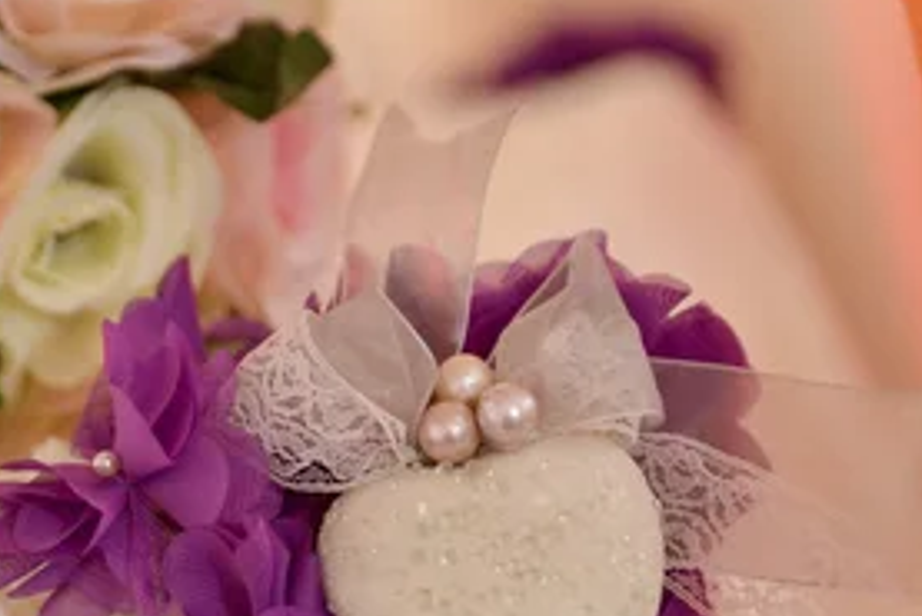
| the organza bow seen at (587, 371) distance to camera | 65 cm |
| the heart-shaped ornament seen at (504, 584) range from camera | 63 cm |
